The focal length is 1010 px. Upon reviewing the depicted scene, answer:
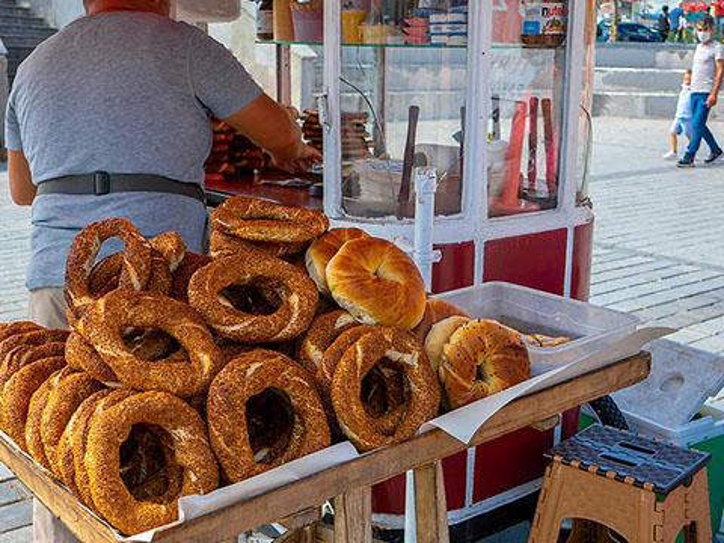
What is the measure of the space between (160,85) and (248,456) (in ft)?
4.91

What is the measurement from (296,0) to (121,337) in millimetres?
2491

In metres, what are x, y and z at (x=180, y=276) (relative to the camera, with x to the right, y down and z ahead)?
(-0.37, 0.01, 2.05)

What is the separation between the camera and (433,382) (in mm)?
1929

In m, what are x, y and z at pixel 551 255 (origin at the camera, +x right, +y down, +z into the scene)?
(0.66, -0.06, 3.53)

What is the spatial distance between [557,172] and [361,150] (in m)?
0.70

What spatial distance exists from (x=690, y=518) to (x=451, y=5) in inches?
66.4

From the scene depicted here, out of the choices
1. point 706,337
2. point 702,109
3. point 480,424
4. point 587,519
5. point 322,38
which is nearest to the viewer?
point 480,424

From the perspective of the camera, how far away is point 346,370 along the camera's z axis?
182 centimetres

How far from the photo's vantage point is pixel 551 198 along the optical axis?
3543mm

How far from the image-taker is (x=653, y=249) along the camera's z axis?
28.0 ft

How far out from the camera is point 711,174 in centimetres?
1297

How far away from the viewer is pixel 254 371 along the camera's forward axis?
1757mm

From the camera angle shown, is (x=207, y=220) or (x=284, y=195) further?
(x=284, y=195)

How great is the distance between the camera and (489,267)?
336 cm

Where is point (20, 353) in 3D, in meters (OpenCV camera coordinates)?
(-0.69, 0.17, 2.00)

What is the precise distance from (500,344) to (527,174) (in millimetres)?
1606

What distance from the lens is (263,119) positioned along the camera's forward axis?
2.97m

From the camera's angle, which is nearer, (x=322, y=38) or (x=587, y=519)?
(x=587, y=519)

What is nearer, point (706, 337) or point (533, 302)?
point (533, 302)

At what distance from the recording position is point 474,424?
6.22 feet

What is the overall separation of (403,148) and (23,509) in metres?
2.02

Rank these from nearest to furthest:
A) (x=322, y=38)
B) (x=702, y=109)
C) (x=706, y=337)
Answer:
(x=322, y=38), (x=706, y=337), (x=702, y=109)
